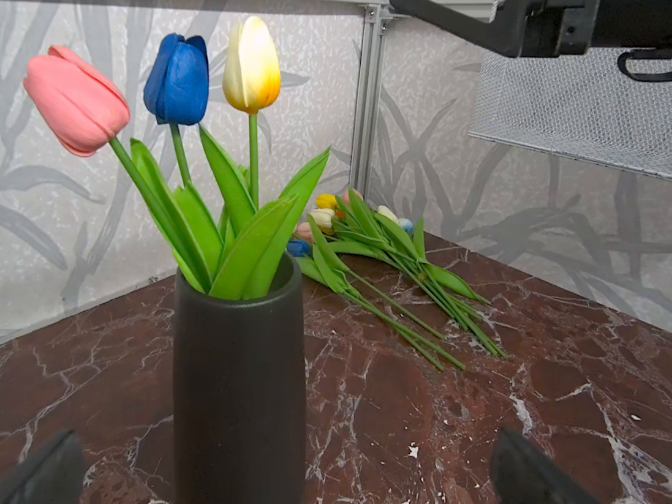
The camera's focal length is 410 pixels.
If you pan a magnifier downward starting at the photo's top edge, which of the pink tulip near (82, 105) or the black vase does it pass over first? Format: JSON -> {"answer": "the pink tulip"}
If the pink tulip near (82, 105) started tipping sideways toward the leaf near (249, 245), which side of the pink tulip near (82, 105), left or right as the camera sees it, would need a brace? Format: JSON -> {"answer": "right"}
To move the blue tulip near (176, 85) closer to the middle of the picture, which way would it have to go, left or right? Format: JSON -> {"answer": "right"}
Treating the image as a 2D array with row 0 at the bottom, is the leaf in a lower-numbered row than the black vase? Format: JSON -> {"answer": "no"}
